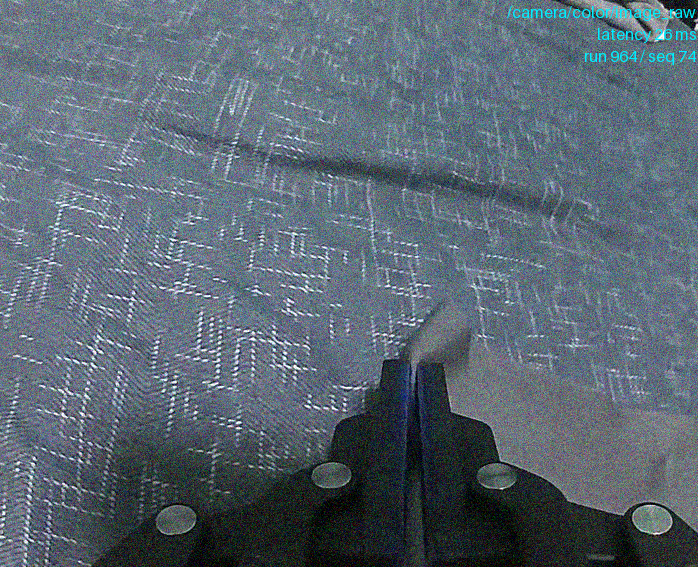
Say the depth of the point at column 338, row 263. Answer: 16.3 cm
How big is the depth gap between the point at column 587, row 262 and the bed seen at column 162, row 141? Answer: 4.3 cm
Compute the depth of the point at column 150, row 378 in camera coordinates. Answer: 12.5 cm
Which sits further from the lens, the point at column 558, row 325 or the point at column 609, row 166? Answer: the point at column 609, row 166
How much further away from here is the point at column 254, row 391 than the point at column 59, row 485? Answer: 3.0 cm
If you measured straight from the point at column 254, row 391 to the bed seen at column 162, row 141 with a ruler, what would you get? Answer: 9.2 cm
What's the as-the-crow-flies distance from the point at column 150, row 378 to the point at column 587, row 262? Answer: 18.1 cm
